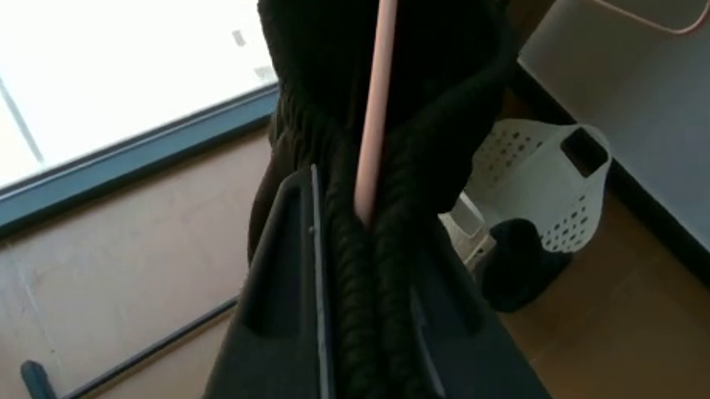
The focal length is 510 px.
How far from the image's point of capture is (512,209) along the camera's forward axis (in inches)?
60.19

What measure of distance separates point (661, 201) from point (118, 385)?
5.436ft

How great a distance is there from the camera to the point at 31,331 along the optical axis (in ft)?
3.491

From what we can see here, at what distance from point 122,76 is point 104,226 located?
380mm

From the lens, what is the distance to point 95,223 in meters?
1.229

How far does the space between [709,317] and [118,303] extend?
1680 millimetres

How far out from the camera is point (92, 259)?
1179mm

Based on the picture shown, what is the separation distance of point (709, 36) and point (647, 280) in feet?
2.324

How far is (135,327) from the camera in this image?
1.120 m

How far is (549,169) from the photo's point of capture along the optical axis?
1422 millimetres

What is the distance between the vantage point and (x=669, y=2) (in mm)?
1421

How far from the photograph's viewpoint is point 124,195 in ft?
4.228

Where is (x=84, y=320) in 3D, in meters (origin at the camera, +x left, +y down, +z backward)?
(0.624, 0.279, -1.102)

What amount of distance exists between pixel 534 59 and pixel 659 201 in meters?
0.612

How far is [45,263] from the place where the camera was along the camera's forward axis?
1.149 m

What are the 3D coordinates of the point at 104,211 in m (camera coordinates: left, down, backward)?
(0.650, 0.030, -1.252)

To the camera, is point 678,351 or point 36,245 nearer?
point 36,245

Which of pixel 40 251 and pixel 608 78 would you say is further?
pixel 608 78

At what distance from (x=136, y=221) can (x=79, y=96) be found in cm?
33.7

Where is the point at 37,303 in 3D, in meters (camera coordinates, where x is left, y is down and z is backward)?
(0.733, 0.241, -1.097)
